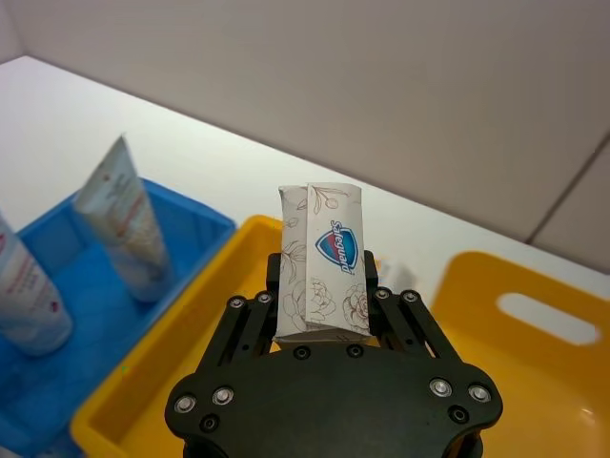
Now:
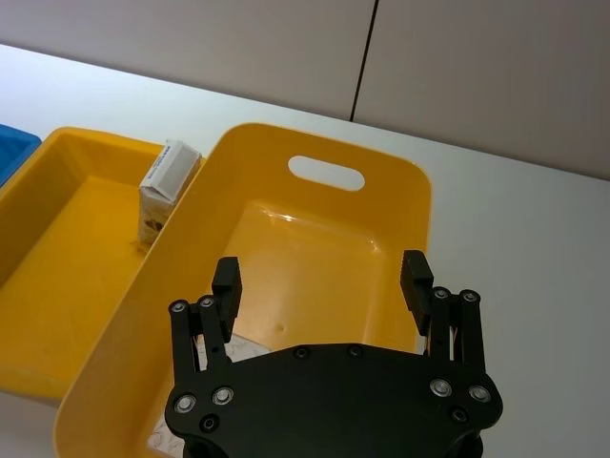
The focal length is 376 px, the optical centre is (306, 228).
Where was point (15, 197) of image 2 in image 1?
[208, 285]
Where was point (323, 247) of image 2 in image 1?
[519, 399]
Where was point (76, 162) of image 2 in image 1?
[256, 249]
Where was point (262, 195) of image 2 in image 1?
[449, 321]
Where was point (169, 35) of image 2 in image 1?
[353, 132]
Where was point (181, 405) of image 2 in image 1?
on the gripper
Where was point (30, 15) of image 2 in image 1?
[223, 98]
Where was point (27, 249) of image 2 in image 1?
[197, 335]
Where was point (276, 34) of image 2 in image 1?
[475, 149]
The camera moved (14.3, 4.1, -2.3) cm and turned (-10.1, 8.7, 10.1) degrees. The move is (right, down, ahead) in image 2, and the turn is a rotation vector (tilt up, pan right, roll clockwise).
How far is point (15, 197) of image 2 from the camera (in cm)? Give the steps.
Same point in image 1: (208, 285)
Lens distortion: small
With the camera's turn undone = (208, 285) rotated by (10.1, -8.7, -10.1) degrees = (153, 242)
Disparity in x = 153 - 15 = 138 px
Pixels from centre = 153 - 306 = -153 px
Depth = (focal length * move right - pixels from centre * move ahead) / disparity = (376 * 14.3 - (-153) * (-2.3)) / 138 = (5376.8 - 351.9) / 138 = 5024.9 / 138 = 36.4 cm
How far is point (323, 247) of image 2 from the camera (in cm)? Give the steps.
Same point in image 1: (519, 399)
Lens distortion: small
With the camera's turn undone = (519, 399) rotated by (10.1, -8.7, -10.1) degrees = (458, 286)
Disparity in x = 458 - 323 = 135 px
Pixels from centre = 458 - 306 = 152 px
Depth = (focal length * move right - pixels from centre * move ahead) / disparity = (376 * 14.3 - 152 * (-2.3)) / 135 = (5376.8 - (-349.6)) / 135 = 5726.4 / 135 = 42.4 cm
